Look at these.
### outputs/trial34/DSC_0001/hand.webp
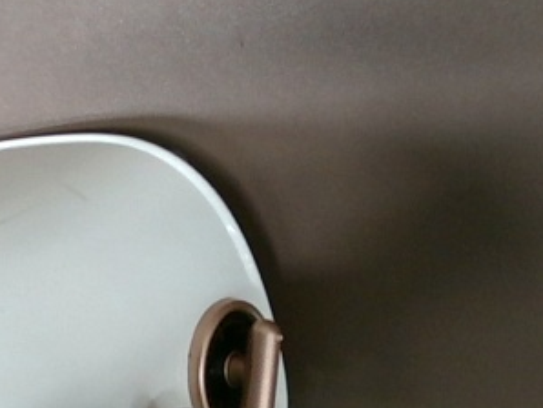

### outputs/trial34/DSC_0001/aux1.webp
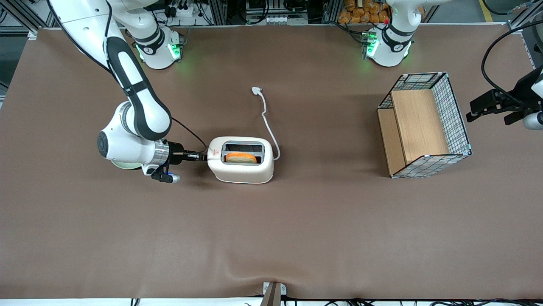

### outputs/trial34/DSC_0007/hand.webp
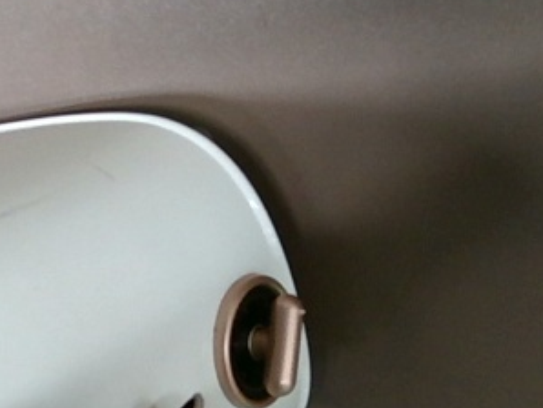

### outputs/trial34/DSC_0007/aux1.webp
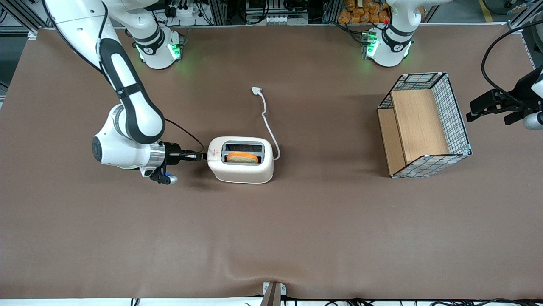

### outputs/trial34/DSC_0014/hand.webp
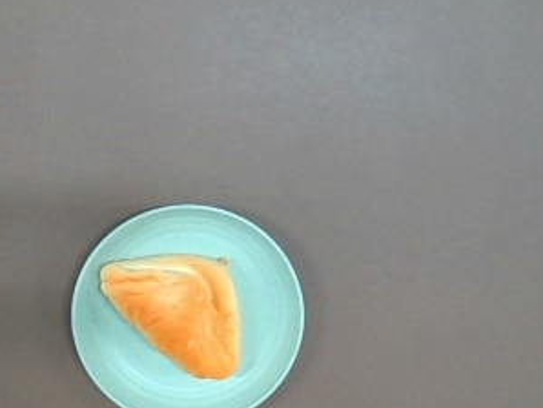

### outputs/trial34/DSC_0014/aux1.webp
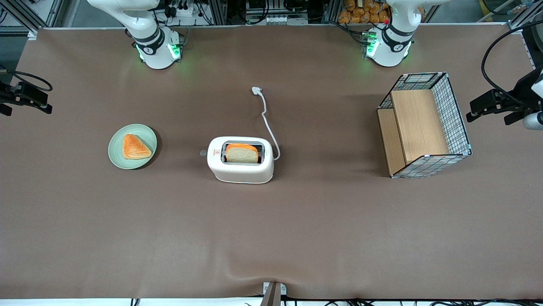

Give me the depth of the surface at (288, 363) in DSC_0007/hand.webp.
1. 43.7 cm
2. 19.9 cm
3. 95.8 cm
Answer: 2. 19.9 cm
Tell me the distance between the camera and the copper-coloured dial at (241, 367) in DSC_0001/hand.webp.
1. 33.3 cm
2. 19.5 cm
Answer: 2. 19.5 cm
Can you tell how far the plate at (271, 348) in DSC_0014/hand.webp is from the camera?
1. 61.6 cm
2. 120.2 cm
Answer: 1. 61.6 cm
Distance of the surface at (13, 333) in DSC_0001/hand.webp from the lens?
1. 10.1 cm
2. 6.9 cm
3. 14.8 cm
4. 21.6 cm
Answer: 3. 14.8 cm
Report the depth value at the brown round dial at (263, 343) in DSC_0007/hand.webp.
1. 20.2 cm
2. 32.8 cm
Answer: 1. 20.2 cm
